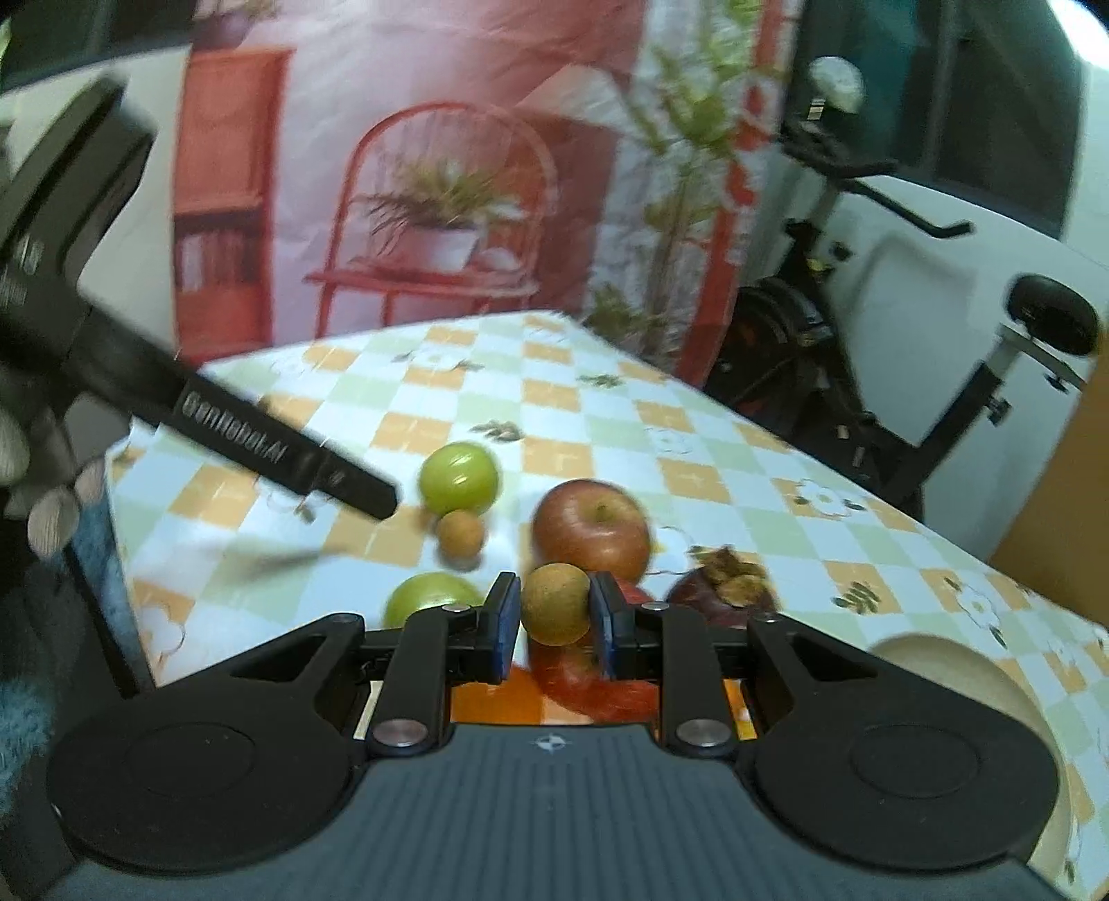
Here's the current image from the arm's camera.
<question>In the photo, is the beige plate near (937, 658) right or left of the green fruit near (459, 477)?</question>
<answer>Right</answer>
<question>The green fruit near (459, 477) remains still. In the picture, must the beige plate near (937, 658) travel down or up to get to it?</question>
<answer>Up</answer>
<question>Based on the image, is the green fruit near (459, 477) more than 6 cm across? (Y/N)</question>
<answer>N</answer>
